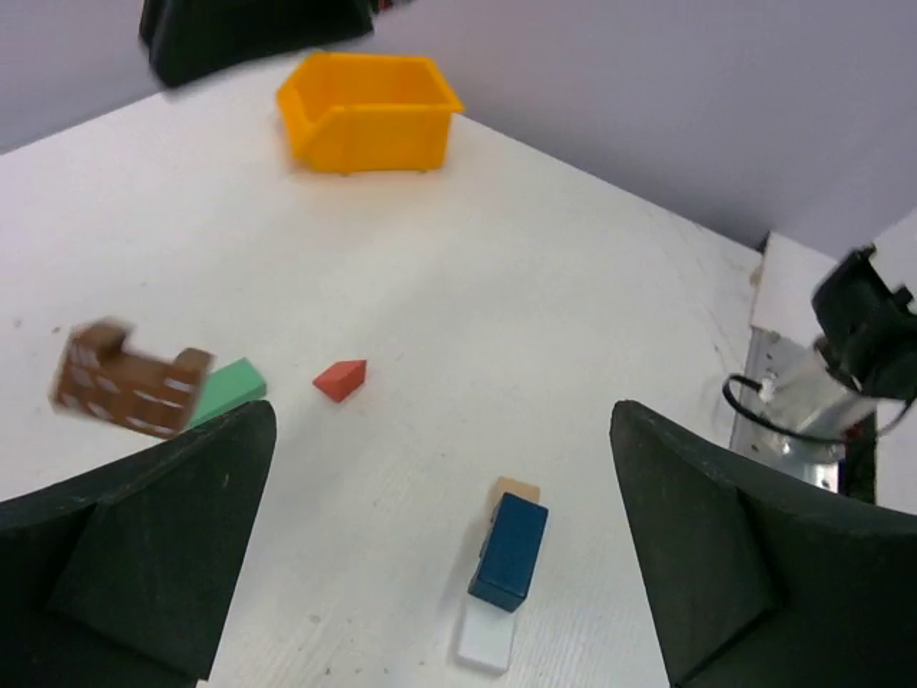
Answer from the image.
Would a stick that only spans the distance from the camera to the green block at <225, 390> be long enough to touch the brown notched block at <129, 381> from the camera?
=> yes
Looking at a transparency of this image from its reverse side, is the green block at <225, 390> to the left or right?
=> right
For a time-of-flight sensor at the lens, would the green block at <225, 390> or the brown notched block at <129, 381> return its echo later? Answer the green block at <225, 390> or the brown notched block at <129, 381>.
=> the green block
